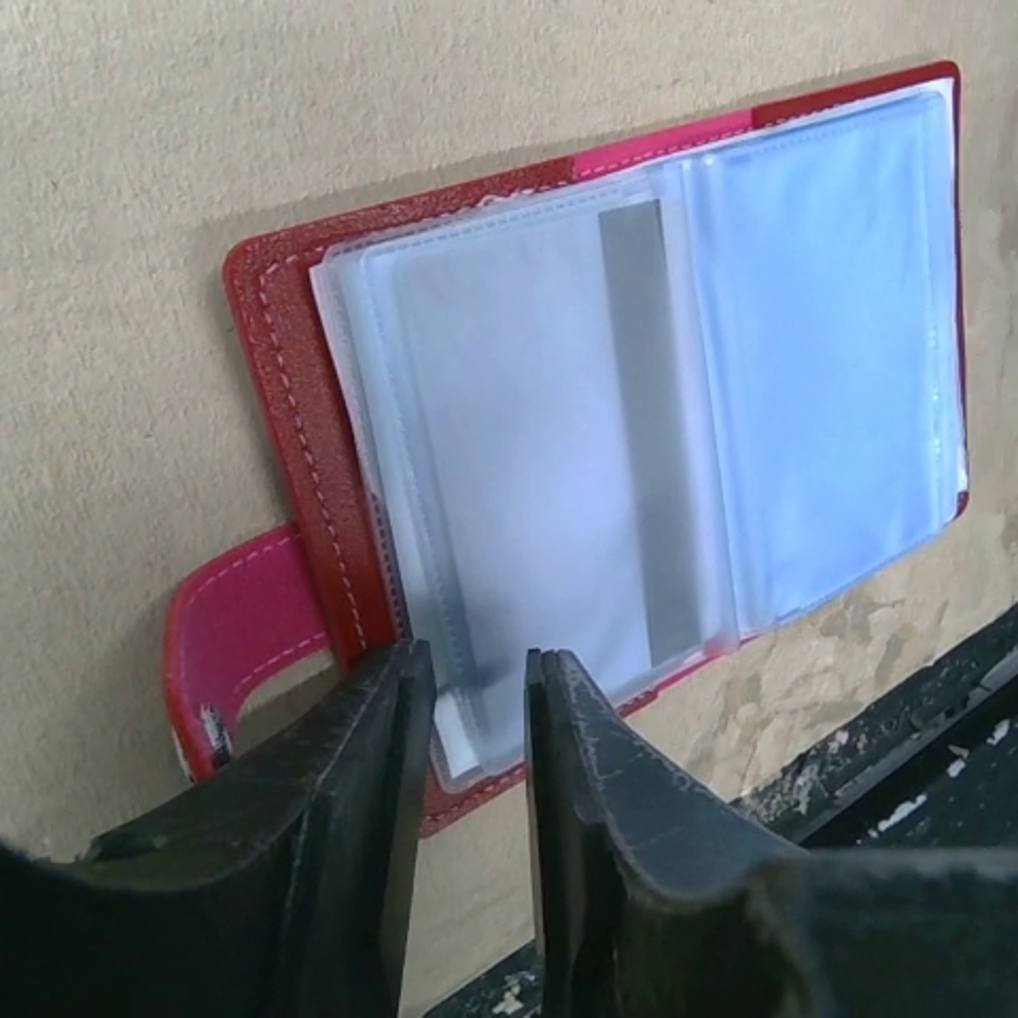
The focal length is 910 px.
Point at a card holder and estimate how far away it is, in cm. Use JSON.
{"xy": [643, 350], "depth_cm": 15.5}
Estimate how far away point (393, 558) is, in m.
0.141
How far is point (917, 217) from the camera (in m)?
0.185
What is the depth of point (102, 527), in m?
0.123
